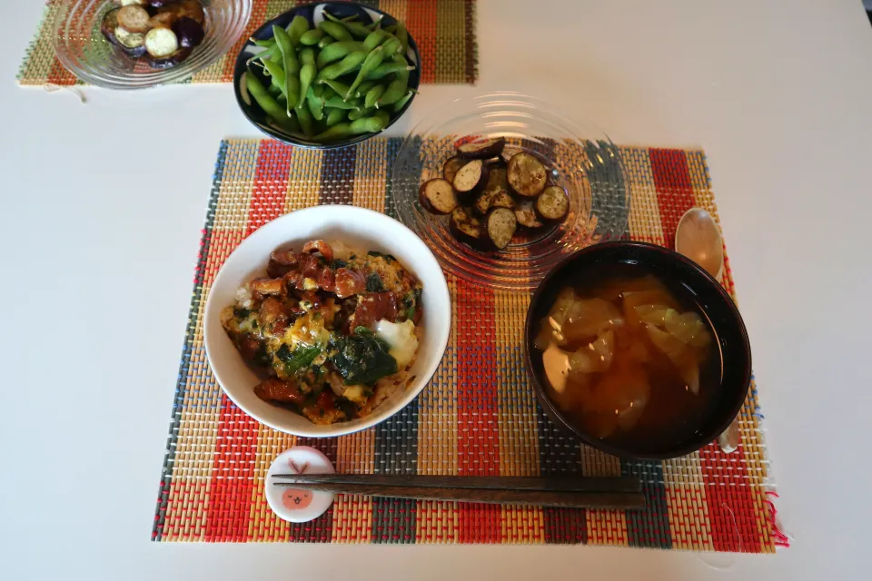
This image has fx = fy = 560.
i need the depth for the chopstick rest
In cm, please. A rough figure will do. About 32 cm
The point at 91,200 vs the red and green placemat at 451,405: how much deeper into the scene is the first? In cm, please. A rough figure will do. About 7 cm
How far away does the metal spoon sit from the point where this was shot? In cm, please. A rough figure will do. About 37 cm
